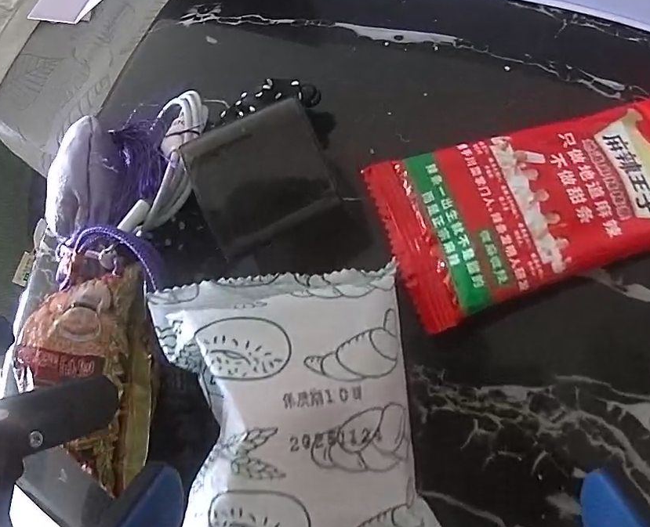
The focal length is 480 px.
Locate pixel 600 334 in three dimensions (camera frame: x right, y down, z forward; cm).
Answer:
(9.5, 2.3, 14.6)

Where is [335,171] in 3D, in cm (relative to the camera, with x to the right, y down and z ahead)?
(0.4, -4.1, 21.1)

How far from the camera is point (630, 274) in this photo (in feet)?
0.48

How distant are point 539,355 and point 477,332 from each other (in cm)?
2.4

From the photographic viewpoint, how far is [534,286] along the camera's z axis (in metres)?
0.16

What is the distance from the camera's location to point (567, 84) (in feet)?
0.58

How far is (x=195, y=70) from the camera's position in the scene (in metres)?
0.28

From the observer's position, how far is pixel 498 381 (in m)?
0.16

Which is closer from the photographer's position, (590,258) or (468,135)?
(590,258)

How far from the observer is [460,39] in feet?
0.68

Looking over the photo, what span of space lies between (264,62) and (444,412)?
20.7 centimetres

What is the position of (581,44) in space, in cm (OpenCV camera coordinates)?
(11.1, -10.3, 18.0)

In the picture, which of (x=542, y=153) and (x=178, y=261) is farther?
(x=178, y=261)

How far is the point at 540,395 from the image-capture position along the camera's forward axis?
0.489ft

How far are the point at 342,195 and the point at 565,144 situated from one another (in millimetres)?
95

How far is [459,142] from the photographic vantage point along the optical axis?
19.0 cm

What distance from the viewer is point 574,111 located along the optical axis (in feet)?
0.56

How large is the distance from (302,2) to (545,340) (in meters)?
0.23

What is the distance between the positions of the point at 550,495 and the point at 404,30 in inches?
8.59

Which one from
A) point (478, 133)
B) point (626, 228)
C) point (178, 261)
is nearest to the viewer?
point (626, 228)

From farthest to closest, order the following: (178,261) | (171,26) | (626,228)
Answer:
(171,26), (178,261), (626,228)

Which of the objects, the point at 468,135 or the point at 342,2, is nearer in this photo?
the point at 468,135
